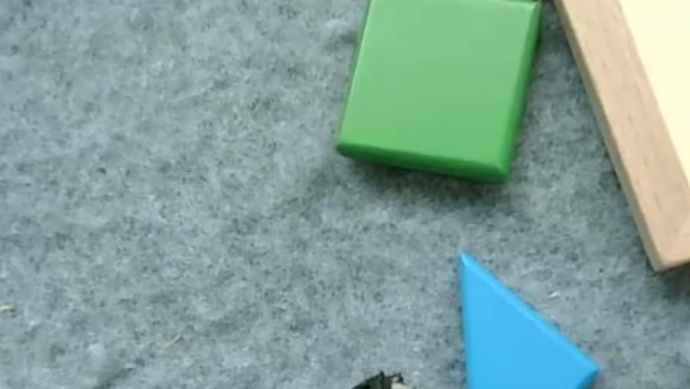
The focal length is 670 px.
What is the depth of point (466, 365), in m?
0.129
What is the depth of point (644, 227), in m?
0.126
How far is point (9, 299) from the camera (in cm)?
15.5
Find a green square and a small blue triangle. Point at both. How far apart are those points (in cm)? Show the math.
Green square: at (444, 55), depth: about 13.3 cm
Small blue triangle: at (527, 371), depth: about 12.6 cm
Difference in the image plane: about 6.3 cm
Depth difference = 13.3 - 12.6 = 0.7 cm
Total distance = sqrt(difference in the image plane^2 + depth difference^2) = sqrt(6.3^2 + 0.7^2) = 6.3 cm
